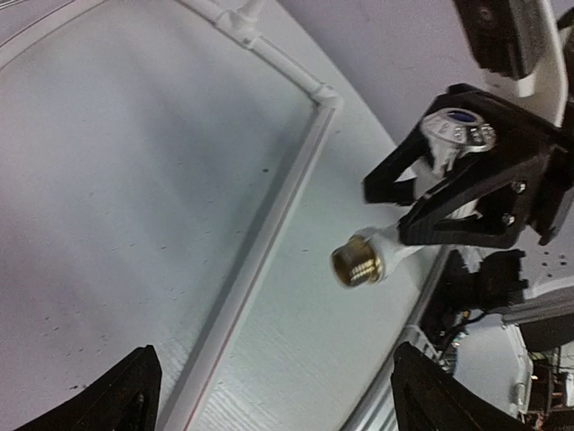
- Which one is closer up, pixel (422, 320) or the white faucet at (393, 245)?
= white faucet at (393, 245)
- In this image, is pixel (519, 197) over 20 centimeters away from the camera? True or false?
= False
